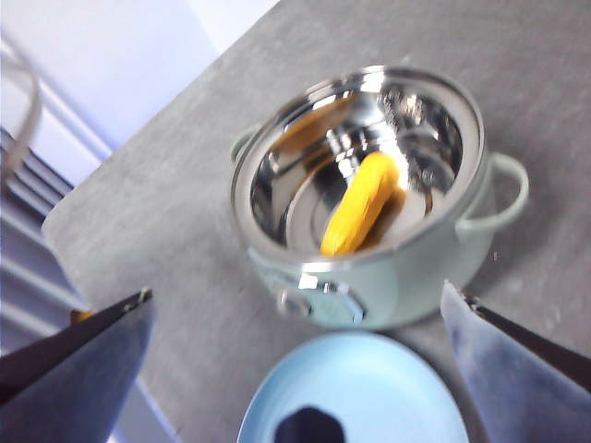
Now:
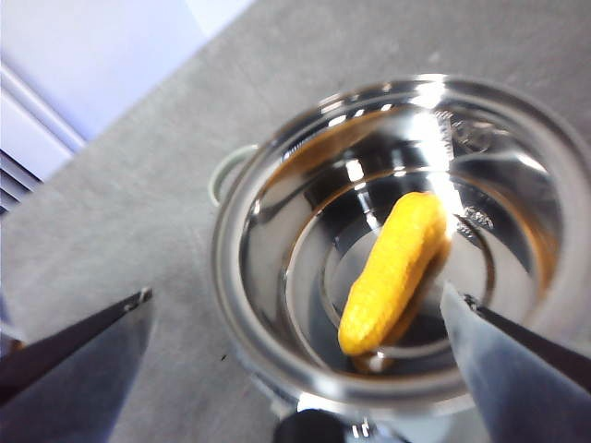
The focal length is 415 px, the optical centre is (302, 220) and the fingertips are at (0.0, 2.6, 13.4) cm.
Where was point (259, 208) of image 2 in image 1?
[266, 166]
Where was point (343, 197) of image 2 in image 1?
[328, 164]
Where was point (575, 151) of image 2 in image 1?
[472, 111]
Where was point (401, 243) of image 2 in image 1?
[364, 187]
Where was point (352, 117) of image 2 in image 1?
[330, 102]
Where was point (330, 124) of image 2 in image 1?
[314, 106]
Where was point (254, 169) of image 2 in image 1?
[262, 139]
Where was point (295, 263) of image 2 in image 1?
[293, 211]
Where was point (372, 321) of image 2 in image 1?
[343, 238]
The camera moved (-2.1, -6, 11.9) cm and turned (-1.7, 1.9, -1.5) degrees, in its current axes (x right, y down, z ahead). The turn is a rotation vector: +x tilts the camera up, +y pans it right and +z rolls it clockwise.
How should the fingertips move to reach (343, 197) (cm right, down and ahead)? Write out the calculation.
Same point in image 1: (328, 164)
Lens distortion: small
Corrected for the turn = (328, 164) rotated by (1.7, -1.9, 1.5) degrees = (316, 152)
Parallax in y = 152 - 197 = -45 px
Pixels from centre = 152 - 220 = -68 px
Depth = (focal length * move down - pixels from centre * move ahead) / parallax = (415 * (-6) - (-68) * 11.9) / (-45) = (-2490 - (-809.2)) / (-45) = -1680.8 / (-45) = 37.4 cm
Right of the camera = (x - centre x) * depth / focal length = (343 - 302) * 37.4 / 415 = 3.7 cm
Down from the camera = (y - centre y) * depth / focal length = (197 - 220) * 37.4 / 415 = -2.1 cm
From the fingertips = (right, down, depth) - fingertips = (3.7, -2.1, 37.4) - (0.0, 2.6, 13.4) = (3.7, -4.7, 24.0) cm
Between the fingers? no
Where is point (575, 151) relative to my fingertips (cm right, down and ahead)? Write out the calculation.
Same point in image 1: (472, 111)
Lens distortion: small
Corrected for the turn = (472, 111) rotated by (1.7, -1.9, 1.5) degrees = (460, 104)
Parallax in x = 460 - 575 = -115 px
Pixels from centre = 460 - 302 = 158 px
Depth = (focal length * move right - pixels from centre * move ahead) / parallax = (415 * (-2.1) - 158 * 11.9) / (-115) = (-871.5 - 1880.2) / (-115) = -2751.7 / (-115) = 23.9 cm
Right of the camera = (x - centre x) * depth / focal length = (575 - 302) * 23.9 / 415 = 15.7 cm
Down from the camera = (y - centre y) * depth / focal length = (151 - 220) * 23.9 / 415 = -4.0 cm
From the fingertips = (right, down, depth) - fingertips = (15.7, -4.0, 23.9) - (0.0, 2.6, 13.4) = (15.7, -6.6, 10.5) cm
Between the fingers? no
